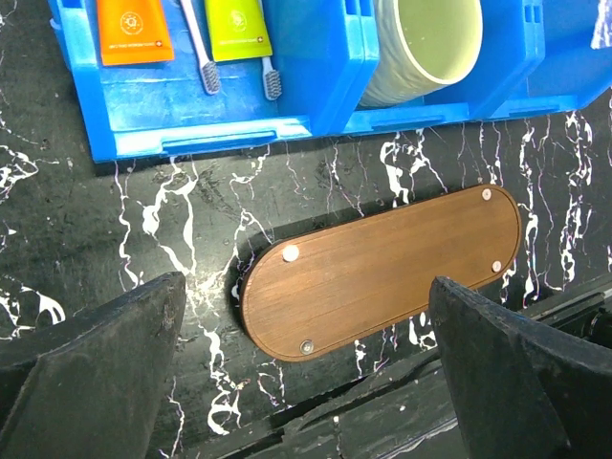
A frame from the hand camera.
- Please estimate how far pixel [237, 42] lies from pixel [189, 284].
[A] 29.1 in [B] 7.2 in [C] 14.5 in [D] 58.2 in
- [B]
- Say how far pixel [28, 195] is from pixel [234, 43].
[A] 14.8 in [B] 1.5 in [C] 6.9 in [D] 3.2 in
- [C]
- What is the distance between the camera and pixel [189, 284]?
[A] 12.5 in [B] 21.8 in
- [A]
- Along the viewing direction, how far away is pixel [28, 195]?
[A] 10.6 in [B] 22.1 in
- [A]
